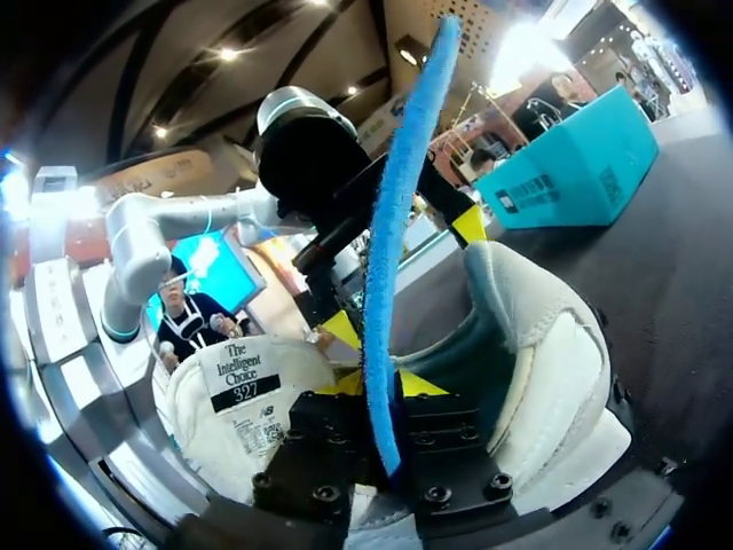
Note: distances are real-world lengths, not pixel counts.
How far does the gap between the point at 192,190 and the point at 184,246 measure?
3.577 metres

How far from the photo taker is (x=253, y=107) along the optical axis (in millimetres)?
3831

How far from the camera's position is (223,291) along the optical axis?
4.228 feet

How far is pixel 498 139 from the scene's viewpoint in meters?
4.981

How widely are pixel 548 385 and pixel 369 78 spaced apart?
734.1cm

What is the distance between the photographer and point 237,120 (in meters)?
3.865

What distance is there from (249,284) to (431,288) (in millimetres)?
1175

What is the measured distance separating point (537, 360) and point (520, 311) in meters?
0.018

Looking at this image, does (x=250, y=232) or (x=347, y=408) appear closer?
(x=347, y=408)

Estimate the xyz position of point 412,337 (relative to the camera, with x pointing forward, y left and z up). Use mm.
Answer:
(395, -50, -93)

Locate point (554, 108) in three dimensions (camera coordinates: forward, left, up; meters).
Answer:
(3.514, -4.132, 4.174)

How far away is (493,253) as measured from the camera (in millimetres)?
90

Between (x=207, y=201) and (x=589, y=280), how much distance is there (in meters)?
0.687

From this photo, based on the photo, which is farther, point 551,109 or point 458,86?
point 458,86

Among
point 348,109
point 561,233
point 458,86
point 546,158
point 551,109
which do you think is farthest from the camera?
point 348,109

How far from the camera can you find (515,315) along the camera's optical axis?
0.072m

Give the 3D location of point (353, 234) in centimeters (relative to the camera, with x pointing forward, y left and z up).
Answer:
(18.7, 2.4, 3.7)

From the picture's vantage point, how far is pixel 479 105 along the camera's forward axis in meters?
4.632

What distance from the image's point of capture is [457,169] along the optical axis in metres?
5.894

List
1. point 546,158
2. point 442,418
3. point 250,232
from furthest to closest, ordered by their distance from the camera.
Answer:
1. point 250,232
2. point 546,158
3. point 442,418

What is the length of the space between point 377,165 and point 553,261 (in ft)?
0.828

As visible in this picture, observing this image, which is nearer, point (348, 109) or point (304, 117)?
point (304, 117)

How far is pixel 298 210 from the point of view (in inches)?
6.86
